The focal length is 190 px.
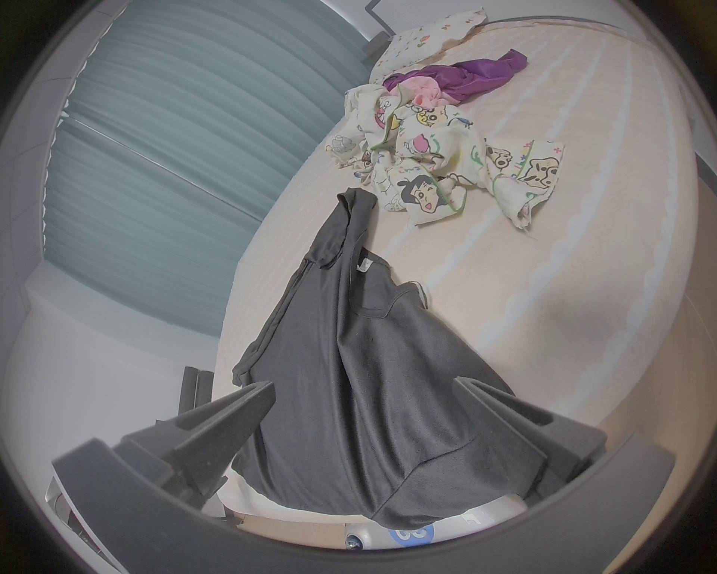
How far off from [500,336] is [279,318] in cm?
37.1

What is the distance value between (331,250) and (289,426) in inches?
11.06

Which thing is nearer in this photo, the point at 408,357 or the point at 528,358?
the point at 528,358

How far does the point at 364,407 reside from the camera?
6.24 inches

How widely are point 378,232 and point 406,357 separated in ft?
0.58

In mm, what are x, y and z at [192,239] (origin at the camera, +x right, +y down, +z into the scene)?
(-1457, -423, 1349)

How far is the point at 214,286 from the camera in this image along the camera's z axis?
1718 millimetres

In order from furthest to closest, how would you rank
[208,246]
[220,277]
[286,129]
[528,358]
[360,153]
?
[220,277]
[208,246]
[286,129]
[360,153]
[528,358]

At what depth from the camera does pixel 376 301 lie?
21.3 cm

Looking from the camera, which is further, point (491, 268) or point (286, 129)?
point (286, 129)

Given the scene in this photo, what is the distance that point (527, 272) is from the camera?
0.12 m

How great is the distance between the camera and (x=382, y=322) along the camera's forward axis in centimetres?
19.6

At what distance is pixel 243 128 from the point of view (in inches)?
39.60

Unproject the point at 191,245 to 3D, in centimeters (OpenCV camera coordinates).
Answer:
(-149.0, -37.4, 137.8)

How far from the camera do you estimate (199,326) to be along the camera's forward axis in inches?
76.96

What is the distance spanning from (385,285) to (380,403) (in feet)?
0.39

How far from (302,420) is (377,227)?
291mm

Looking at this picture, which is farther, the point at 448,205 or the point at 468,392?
the point at 448,205

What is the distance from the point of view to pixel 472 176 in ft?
0.53

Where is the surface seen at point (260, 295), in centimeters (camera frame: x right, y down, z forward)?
(-30.4, 2.4, 56.0)

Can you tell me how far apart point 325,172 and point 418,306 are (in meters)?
0.62

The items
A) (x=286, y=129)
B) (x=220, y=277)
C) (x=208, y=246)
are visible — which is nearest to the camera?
(x=286, y=129)

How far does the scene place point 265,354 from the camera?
377 mm
